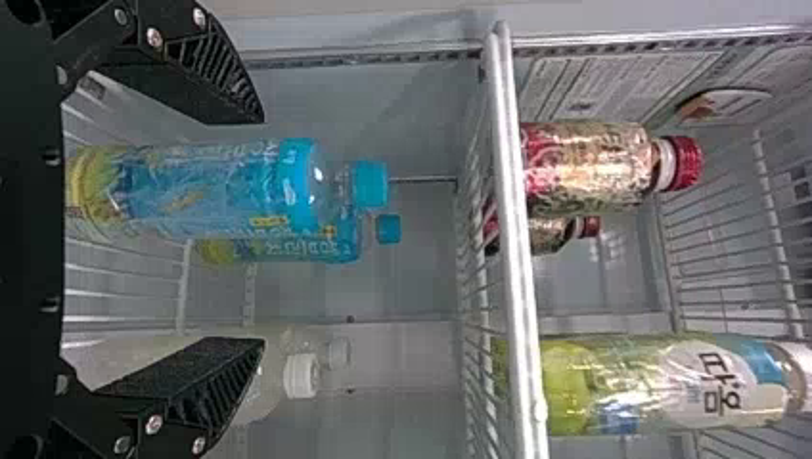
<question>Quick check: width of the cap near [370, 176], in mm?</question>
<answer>22 mm</answer>
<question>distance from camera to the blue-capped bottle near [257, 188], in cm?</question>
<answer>25.3 cm</answer>
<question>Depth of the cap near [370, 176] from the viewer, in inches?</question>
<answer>10.5 in</answer>
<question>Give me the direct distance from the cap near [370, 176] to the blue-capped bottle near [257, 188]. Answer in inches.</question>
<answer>2.7 in</answer>
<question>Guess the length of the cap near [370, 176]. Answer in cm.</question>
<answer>3.1 cm</answer>
